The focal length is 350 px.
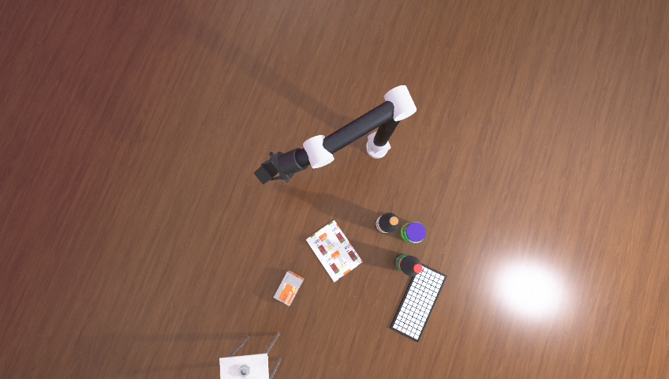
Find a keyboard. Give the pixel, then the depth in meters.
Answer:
(418, 302), 1.474 meters

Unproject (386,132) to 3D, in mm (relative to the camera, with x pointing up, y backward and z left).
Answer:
(208, -1272, -191)

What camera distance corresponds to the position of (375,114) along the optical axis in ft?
3.495

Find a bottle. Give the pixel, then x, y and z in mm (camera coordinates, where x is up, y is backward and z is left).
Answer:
[408,264], at (-278, -1290, -272)

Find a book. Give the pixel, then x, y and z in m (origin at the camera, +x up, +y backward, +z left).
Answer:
(334, 250), at (-0.265, -1.514, 0.002)

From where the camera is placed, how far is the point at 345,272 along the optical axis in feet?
4.923

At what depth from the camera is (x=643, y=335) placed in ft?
4.775

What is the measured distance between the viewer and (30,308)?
150.9 cm

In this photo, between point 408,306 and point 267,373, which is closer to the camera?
point 267,373

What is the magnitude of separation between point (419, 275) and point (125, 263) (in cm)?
127.5

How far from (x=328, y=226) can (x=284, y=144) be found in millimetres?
424

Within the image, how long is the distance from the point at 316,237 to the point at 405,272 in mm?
414

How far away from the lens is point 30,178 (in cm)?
158.9

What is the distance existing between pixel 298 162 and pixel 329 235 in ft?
1.634

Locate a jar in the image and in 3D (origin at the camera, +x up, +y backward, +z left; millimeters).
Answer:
(412,232), at (-174, -1414, -318)

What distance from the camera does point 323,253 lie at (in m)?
1.513

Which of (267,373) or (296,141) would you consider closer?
(267,373)

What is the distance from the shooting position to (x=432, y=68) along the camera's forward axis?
163.4 centimetres

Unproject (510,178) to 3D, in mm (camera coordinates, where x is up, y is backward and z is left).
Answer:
(51, -1556, -785)

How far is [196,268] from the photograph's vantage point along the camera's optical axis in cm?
152.2

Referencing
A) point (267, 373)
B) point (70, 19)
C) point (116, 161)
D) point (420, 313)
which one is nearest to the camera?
point (267, 373)
